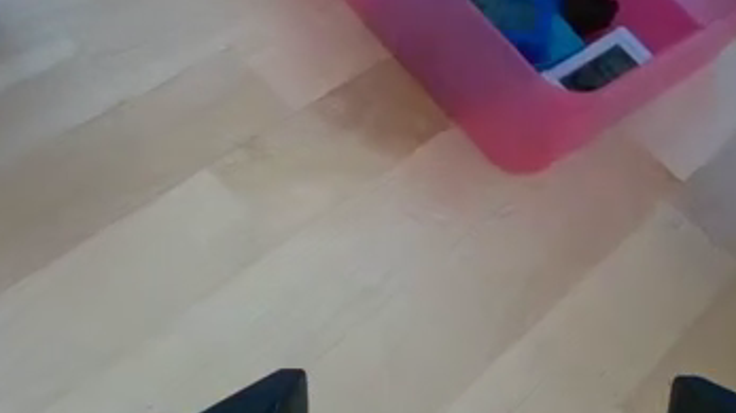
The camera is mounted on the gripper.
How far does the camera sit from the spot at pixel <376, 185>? It's 303 millimetres away.
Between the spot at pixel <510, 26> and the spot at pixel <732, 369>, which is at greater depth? The spot at pixel <510, 26>, by depth.
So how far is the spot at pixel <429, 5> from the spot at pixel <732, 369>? It comes to 202 millimetres.
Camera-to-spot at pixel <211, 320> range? Around 262 millimetres.
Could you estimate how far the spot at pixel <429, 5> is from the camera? I'd say 295 millimetres.
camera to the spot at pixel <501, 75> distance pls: Somewhere near 276 millimetres.
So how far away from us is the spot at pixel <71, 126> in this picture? The spot at pixel <71, 126> sits about 299 millimetres away.
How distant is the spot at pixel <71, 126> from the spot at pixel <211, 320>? roughly 105 millimetres
